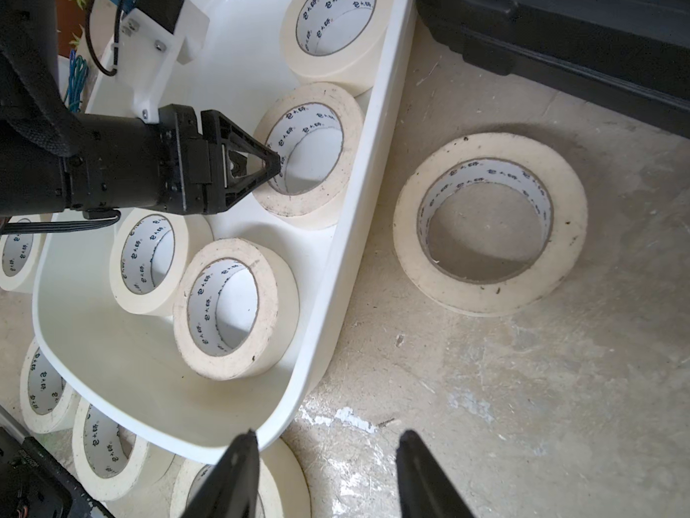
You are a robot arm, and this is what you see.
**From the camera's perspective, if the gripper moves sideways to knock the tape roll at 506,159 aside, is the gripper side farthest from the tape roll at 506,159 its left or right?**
Left

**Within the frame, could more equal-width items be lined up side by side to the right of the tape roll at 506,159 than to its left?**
No

